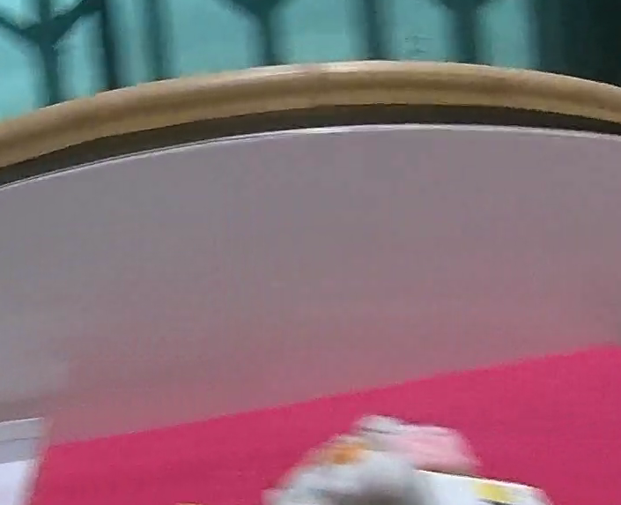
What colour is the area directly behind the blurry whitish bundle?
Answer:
Bright pink
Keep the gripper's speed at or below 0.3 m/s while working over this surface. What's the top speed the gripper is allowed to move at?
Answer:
The gripper may move at up to 0.3 m/s.
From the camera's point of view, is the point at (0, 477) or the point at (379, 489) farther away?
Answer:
point at (0, 477)
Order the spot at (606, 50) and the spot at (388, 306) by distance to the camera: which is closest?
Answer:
spot at (388, 306)
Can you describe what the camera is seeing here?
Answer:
The view shows a pale, greyish surface with a curved, wood-coloured rim, and a bright pink area covering its lower part. A blurry, mostly white bundle with pink, orange and yellow patches sits at the bottom edge, and part of a pale object shows at the lower left. Behind the rim is a teal background with dark, branching shapes.
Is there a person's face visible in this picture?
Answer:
No, there is no face in view.
